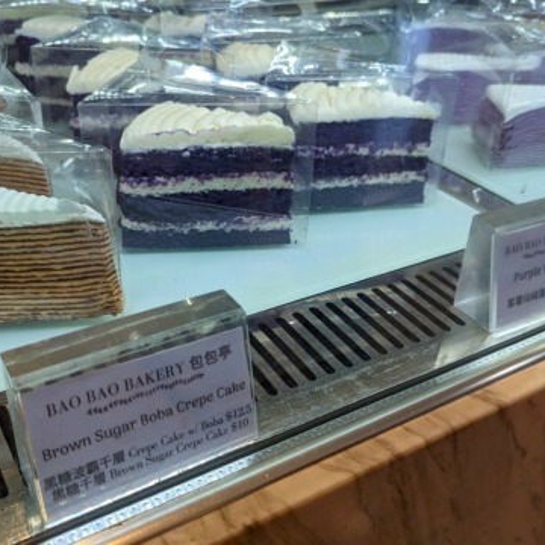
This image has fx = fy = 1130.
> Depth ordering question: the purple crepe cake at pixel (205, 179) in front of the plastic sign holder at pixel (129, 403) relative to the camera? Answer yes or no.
no
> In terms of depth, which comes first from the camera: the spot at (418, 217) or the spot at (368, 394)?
the spot at (368, 394)
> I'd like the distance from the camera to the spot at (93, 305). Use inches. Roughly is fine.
20 in
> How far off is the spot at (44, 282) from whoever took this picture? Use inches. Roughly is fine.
19 in
